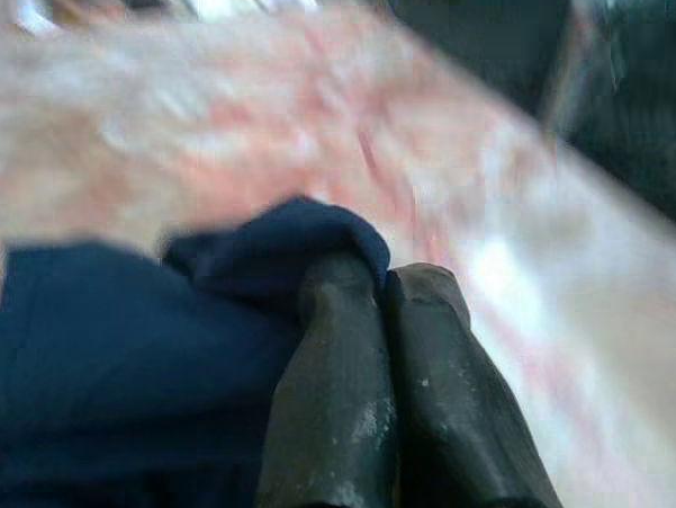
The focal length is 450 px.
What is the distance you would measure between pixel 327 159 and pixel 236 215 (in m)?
0.078

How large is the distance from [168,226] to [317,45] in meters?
0.286

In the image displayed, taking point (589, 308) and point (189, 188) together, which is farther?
point (189, 188)

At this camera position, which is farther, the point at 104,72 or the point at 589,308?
the point at 104,72

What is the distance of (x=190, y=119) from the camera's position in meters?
0.377

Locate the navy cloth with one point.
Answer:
(273, 241)

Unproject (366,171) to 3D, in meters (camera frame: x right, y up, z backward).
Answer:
(0.019, 0.054, -0.304)

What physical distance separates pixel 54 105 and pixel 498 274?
0.421m

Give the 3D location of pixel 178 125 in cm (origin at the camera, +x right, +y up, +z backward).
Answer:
(-12.8, 10.3, -37.2)

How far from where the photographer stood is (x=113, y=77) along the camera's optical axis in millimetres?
459

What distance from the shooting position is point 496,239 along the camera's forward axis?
0.249 m

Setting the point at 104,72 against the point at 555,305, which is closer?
the point at 555,305

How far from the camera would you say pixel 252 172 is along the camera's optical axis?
0.315m

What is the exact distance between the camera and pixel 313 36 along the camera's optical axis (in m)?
0.492

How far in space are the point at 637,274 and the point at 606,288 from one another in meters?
0.020

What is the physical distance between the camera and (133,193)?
31.1cm

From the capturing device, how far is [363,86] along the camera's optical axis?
0.397 m

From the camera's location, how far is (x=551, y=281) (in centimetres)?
22.5
